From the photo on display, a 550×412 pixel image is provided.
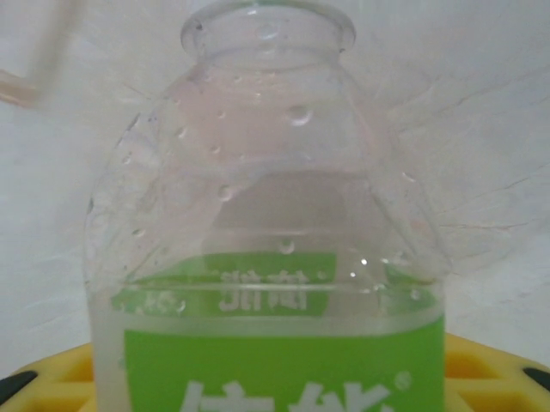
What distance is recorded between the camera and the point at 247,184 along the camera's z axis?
141mm

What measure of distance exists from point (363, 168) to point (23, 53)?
160 millimetres

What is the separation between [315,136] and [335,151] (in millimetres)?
10

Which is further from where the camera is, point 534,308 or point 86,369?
point 534,308

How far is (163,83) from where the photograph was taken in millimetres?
141

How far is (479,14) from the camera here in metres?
0.120

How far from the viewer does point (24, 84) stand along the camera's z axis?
152 millimetres

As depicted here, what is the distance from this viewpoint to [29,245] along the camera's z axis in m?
0.150

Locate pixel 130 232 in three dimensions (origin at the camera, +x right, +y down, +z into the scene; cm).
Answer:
(-6.0, 1.1, 14.4)

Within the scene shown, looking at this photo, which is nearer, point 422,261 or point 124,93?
point 422,261

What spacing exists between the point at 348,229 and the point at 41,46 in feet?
0.518

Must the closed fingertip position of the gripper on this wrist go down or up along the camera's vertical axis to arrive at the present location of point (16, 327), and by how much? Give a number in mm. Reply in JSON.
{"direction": "down", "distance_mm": 19}

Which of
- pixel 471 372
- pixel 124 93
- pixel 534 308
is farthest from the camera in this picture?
pixel 124 93

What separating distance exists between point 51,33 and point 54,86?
24mm

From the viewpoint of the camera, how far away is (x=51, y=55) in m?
0.150

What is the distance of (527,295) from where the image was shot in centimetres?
11.5

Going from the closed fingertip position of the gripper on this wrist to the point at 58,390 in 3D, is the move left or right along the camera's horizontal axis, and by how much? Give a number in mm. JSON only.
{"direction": "left", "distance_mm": 38}

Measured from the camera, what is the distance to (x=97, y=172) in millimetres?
145

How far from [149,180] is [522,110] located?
0.145m

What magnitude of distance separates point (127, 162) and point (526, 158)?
153mm

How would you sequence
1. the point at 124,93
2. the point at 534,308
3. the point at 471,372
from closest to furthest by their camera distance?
1. the point at 471,372
2. the point at 534,308
3. the point at 124,93

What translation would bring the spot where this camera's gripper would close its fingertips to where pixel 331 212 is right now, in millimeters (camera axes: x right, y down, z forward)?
(22, -33, 40)

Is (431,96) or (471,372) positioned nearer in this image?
(471,372)

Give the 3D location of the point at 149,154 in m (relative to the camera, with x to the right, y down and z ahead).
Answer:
(-0.052, -0.023, 0.144)

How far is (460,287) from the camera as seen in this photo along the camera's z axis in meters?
0.119

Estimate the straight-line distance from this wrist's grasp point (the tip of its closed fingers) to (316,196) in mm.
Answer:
60

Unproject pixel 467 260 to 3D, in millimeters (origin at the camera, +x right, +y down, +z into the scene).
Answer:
(70, 19, 119)
